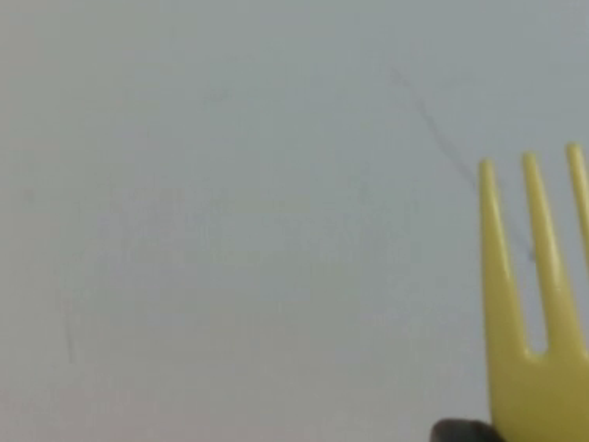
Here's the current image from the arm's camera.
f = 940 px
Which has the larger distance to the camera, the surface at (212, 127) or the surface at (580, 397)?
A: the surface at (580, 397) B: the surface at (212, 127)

B

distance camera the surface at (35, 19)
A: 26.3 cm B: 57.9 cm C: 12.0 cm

A

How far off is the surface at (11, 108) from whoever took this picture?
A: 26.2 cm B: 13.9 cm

A

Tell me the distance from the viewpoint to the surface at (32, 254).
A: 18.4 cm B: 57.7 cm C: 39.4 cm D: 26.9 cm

D

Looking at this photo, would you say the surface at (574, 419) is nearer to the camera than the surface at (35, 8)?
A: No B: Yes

B

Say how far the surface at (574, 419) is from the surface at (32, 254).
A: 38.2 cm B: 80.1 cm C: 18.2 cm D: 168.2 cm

C

